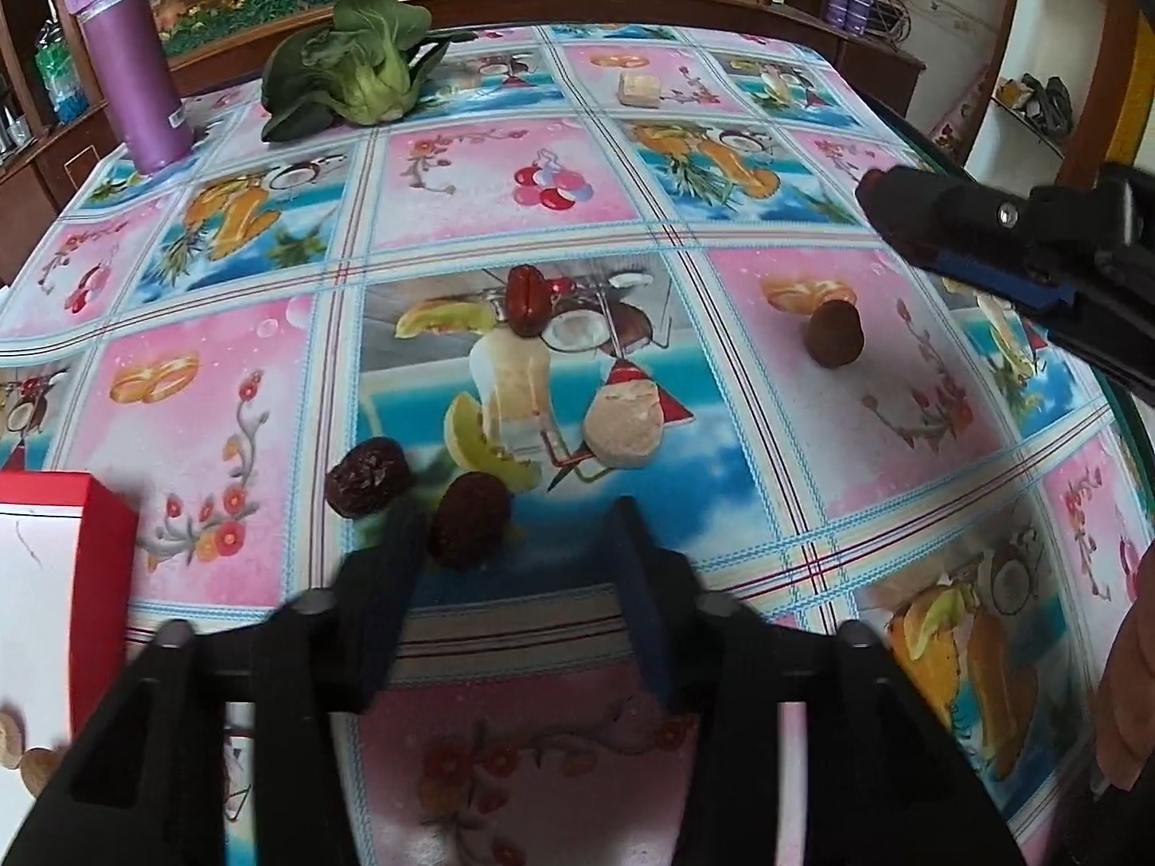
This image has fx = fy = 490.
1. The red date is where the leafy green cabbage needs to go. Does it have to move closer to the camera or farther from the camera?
closer
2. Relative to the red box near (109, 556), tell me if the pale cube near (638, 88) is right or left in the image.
right
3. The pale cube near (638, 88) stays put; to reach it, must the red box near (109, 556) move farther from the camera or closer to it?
farther
